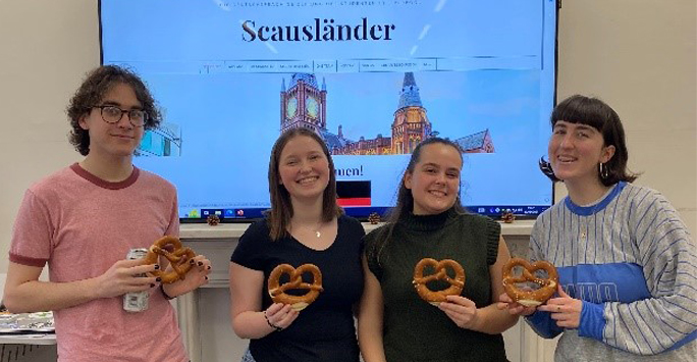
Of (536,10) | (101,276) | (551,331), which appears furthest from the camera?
(536,10)

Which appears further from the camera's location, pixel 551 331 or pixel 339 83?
pixel 339 83

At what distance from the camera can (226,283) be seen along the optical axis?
290cm

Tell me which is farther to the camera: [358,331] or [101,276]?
[358,331]

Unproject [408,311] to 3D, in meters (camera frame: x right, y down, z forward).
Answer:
(0.20, 0.43, 1.80)

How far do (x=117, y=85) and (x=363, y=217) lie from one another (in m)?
1.42

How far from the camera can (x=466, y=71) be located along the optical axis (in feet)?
8.96

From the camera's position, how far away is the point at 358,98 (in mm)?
2748

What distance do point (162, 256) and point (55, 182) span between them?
0.39 metres

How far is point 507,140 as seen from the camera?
2.75m

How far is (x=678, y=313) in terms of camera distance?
156 centimetres

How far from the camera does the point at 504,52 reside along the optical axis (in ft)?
8.92

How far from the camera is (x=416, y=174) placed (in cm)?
188

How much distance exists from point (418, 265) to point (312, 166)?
48cm

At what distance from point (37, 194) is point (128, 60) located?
134 centimetres

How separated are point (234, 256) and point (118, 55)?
146 centimetres

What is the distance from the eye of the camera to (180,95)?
275 cm

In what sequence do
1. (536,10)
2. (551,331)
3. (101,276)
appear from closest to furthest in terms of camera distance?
(101,276)
(551,331)
(536,10)

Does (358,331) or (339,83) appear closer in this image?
(358,331)

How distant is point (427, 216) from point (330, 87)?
1121 millimetres

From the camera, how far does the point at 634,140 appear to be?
113 inches

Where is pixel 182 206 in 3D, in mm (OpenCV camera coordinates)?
(-847, 130, 2793)

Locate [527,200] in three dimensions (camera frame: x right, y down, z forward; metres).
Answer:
(0.91, 0.10, 2.77)
